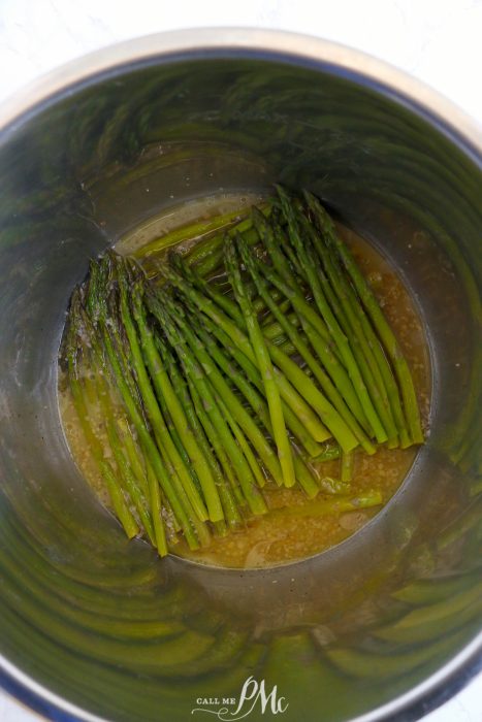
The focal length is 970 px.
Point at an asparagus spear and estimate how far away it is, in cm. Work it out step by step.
Position in the image: (135, 409)
Endpoints: (90, 286), (195, 548)
Size in the image = sqrt((195 - 90)**2 + (548 - 286)**2) = 282 px
Physical size ~ 15.5 cm
Distance from the camera = focal length * physical size / size in the image = 970 * 15.5 / 282 = 53.3 cm
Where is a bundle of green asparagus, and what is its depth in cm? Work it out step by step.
Position in the image: (233, 373)
Endpoints: (91, 448), (376, 299)
Size in the image = sqrt((376 - 91)**2 + (448 - 299)**2) = 322 px
Physical size ~ 17.5 cm
Distance from the camera = focal length * physical size / size in the image = 970 * 17.5 / 322 = 52.7 cm
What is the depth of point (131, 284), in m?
0.545
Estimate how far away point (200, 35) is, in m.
0.410
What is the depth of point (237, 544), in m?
0.553
